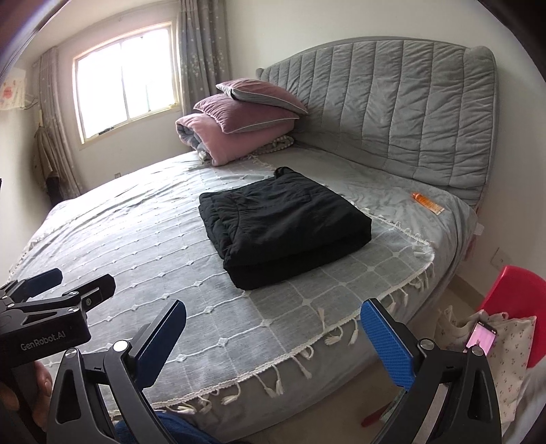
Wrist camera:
Input: Estimate how far from the lens pixel [377, 227] is. Report lengths in cm.
Output: About 46.2 centimetres.
Input: what depth is the garment at [285, 227] at
Report lengths in cm. Write unknown for anything that's not in the picture.
Output: About 38.2 centimetres.
